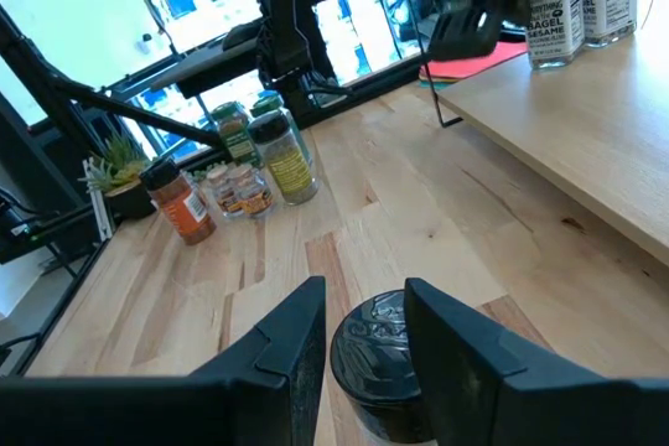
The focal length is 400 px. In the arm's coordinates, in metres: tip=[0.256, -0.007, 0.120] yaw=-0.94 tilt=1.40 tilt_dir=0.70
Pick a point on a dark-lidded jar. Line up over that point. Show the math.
Dark-lidded jar: at (378, 347)
Going straight down, the gripper lands at: (394, 353)
Error right in the picture ≈ -0.005 m
Error up in the picture ≈ 0.004 m
Picture right, in the arm's axes = (cos(yaw), sin(yaw)) = (cos(-0.94), sin(-0.94)) = (0.590, -0.808)
Picture up, in the arm's axes = (-sin(yaw), cos(yaw)) = (0.808, 0.590)
Move = error right · picture right + error up · picture up = -0.005 · (0.590, -0.808) + 0.004 · (0.808, 0.590) = (0.000, 0.006) m
New position = tip + move = (0.256, -0.007) + (0.000, 0.006) = (0.256, -0.001) m
Length of the move = √(0.000² + 0.006²) = 0.006 m
Lined up before moving (within 0.02 m)? 0.006 < 0.02, so yes
